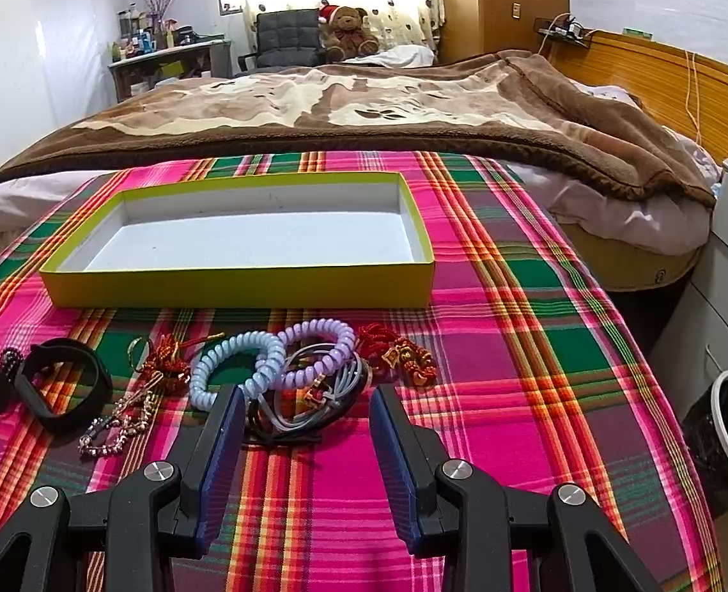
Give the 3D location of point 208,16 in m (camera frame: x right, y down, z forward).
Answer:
(-0.979, -1.931, 2.044)

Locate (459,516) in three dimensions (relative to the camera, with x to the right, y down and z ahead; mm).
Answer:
(21, 44, 69)

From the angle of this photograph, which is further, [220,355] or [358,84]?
[358,84]

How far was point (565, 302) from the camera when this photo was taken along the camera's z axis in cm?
25.3

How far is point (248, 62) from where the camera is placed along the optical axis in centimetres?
222.7

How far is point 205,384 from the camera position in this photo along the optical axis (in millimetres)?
185

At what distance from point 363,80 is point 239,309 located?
1.512 meters

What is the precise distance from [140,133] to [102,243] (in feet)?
2.039

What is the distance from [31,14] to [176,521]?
7.385ft

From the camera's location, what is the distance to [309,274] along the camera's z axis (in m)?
0.222

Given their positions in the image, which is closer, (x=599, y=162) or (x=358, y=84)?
(x=599, y=162)

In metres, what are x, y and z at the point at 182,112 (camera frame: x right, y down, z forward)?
(-0.485, -0.515, 0.919)

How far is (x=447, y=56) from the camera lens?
2171 millimetres

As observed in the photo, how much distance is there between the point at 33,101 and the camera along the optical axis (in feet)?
3.911

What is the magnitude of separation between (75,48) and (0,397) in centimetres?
240.1

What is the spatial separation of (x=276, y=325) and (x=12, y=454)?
0.581 feet

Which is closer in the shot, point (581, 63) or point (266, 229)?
point (266, 229)

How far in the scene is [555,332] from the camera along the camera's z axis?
230mm

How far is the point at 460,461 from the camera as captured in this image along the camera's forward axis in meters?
0.082

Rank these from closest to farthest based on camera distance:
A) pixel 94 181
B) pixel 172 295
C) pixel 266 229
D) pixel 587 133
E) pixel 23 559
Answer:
1. pixel 23 559
2. pixel 172 295
3. pixel 266 229
4. pixel 94 181
5. pixel 587 133

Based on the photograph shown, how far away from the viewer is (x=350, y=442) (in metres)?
0.169

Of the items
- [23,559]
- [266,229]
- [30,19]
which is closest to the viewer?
[23,559]

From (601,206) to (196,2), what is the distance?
2753 mm
